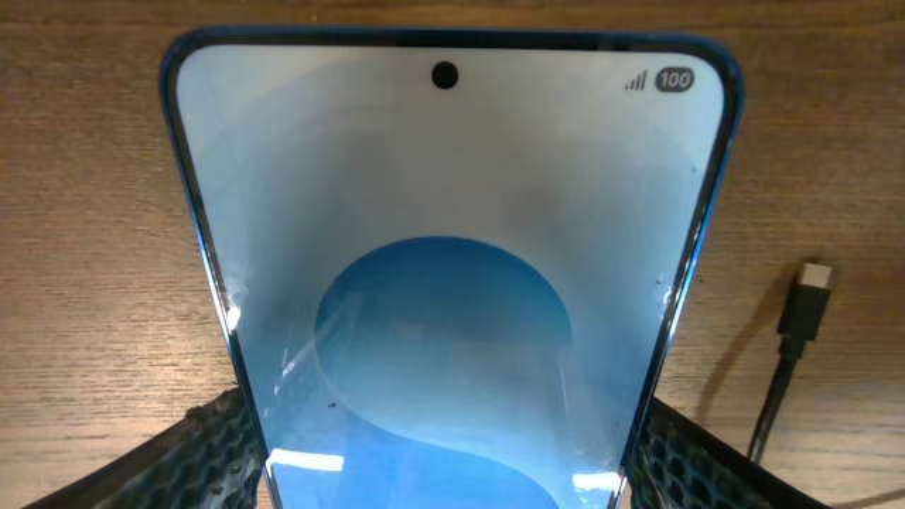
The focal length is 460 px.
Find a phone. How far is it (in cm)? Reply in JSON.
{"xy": [450, 181], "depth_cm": 6.4}
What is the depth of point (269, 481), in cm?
9.6
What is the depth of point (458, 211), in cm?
6.6
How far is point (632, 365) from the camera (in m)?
0.08
